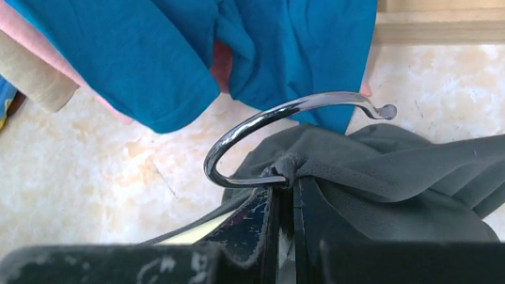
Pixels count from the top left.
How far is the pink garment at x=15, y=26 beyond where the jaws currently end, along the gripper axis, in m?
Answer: Approx. 0.130 m.
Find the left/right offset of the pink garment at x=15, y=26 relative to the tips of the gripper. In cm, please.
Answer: Best guess: 18.7 cm to the left.
